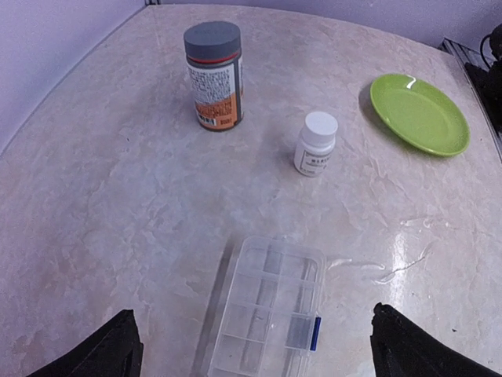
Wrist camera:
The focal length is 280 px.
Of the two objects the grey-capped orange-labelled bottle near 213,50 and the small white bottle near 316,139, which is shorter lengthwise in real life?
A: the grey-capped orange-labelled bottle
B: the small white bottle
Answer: B
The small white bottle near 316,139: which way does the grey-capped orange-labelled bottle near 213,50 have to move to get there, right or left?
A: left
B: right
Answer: B
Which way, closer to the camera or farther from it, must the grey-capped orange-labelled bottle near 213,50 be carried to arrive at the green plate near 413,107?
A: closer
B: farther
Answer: B
